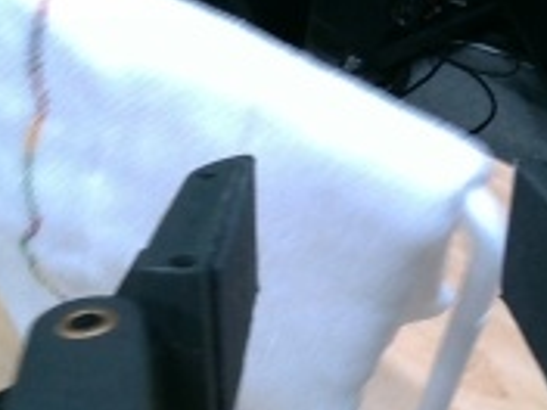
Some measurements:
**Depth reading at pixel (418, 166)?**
4.9in

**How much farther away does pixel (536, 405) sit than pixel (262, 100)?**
6.7in

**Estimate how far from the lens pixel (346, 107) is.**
5.5in

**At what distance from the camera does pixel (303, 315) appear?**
5.8in

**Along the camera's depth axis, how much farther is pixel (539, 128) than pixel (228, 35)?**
57.9in

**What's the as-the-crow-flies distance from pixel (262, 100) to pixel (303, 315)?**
1.9in

